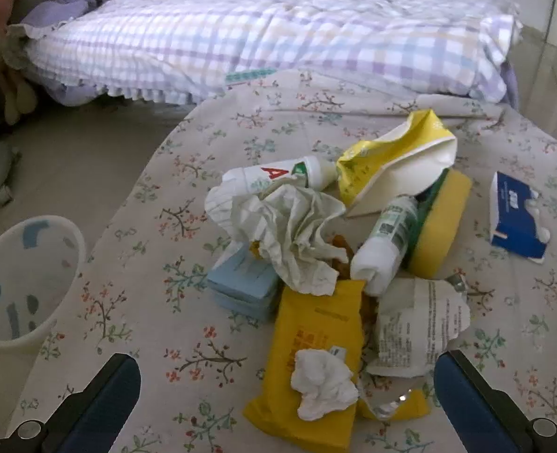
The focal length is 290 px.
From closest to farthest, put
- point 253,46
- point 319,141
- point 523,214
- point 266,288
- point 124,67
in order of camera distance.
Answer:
1. point 266,288
2. point 523,214
3. point 319,141
4. point 253,46
5. point 124,67

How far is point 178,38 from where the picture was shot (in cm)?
55.3

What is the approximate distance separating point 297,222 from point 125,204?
0.233m

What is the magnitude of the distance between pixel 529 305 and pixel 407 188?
16.4 centimetres

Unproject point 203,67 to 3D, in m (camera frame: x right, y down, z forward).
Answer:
(-0.151, -0.319, 0.568)

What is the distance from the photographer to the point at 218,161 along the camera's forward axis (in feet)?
1.233

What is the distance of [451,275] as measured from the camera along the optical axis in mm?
242

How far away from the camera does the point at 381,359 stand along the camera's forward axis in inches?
7.42

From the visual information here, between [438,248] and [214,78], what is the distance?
0.527 meters

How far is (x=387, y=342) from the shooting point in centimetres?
19.0

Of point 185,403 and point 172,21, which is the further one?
point 172,21

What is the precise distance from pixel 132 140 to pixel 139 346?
1.027 meters

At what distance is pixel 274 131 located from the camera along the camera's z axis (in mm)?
411

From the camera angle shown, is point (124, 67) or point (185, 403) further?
point (124, 67)

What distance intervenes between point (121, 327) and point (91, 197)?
0.771 m

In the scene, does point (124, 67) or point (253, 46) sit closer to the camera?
point (253, 46)

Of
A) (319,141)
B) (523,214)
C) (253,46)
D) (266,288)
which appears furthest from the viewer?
(253,46)

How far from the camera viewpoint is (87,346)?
21.7 centimetres

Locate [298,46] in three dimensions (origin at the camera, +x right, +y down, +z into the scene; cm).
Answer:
(3.0, -29.1, 45.4)

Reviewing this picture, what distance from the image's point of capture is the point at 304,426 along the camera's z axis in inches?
6.29

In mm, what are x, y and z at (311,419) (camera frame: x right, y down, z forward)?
(18, 111, 159)

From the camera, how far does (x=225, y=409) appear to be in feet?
0.602

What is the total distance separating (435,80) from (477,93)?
6.1 centimetres
